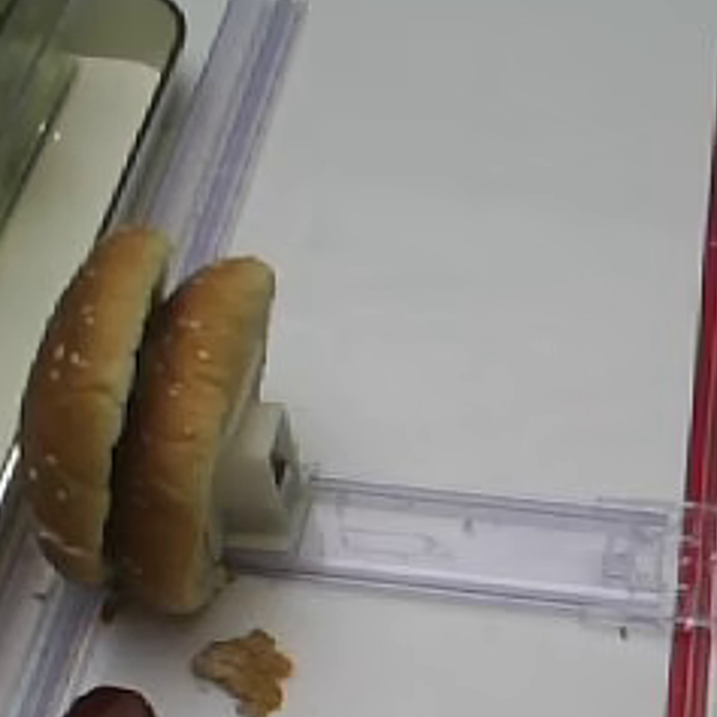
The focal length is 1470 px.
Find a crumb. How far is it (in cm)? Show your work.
Location: (243, 673)
Edges: (215, 640), (283, 700)
Span in pixels = sqrt((283 - 215)**2 + (700 - 640)**2) = 91 px
True span ~ 2.5 cm
Depth = focal length * true span / span in pixels = 1470 * 2.5 / 91 = 40.4 cm
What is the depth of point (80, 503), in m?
0.328
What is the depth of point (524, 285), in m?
0.461
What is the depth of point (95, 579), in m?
0.353
